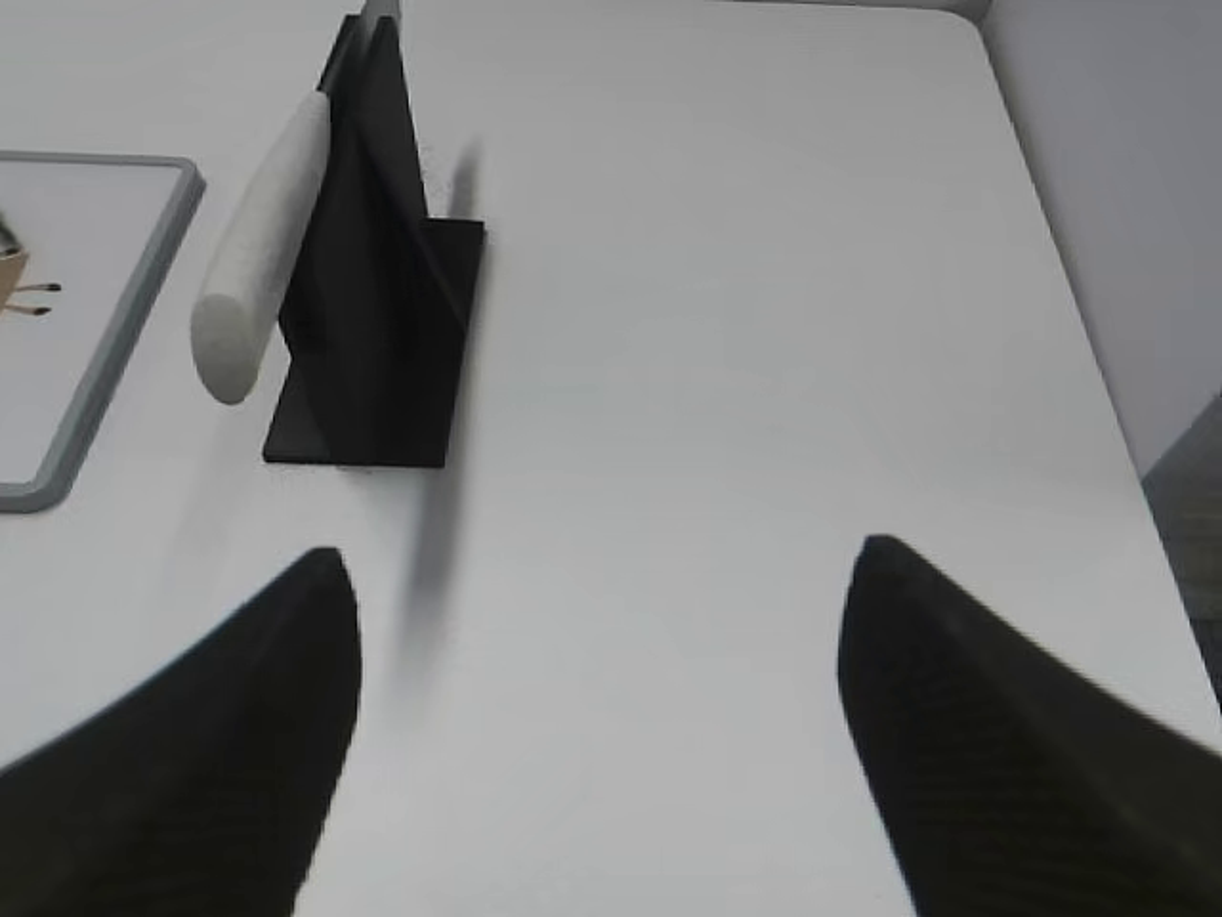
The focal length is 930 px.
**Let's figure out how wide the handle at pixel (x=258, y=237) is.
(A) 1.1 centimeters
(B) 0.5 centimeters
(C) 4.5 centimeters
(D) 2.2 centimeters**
D

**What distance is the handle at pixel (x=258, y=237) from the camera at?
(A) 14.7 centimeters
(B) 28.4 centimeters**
B

